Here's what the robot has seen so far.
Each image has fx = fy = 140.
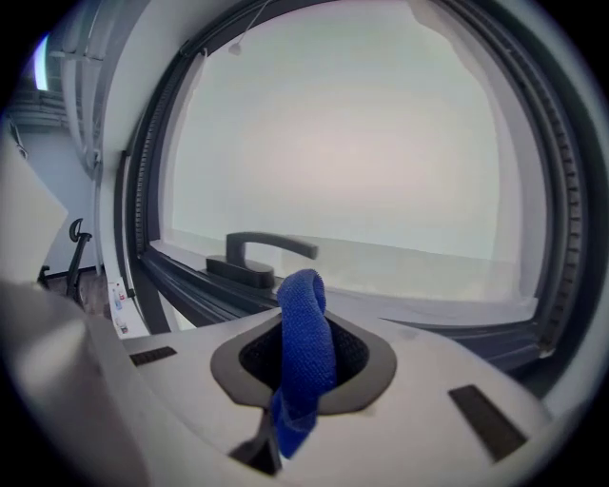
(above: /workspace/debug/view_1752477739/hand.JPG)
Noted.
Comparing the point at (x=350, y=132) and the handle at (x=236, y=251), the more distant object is the handle at (x=236, y=251).
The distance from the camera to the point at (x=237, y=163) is 7.8 inches.
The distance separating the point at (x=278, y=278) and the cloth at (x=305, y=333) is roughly 5.0 inches.
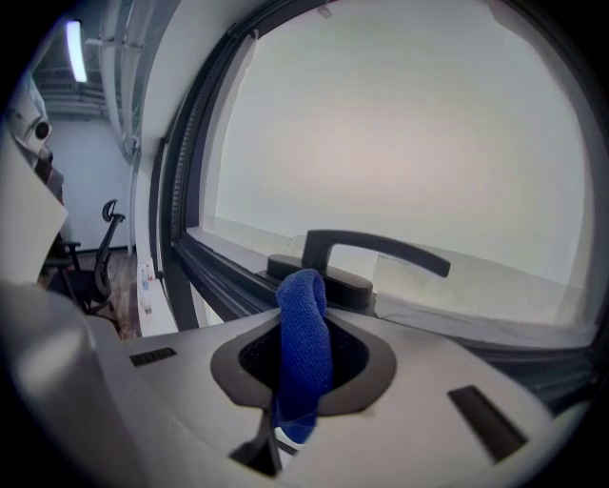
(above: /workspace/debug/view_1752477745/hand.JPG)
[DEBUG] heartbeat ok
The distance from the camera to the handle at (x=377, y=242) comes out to 4.2 inches.
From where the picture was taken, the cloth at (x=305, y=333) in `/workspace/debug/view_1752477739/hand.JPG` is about 2.5 inches away.
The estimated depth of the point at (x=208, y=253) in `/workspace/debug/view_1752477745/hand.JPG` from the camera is 8.3 inches.
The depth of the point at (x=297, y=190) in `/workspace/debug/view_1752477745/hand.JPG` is 7.1 inches.
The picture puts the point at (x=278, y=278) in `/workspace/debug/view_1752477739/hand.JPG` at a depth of 7.3 inches.
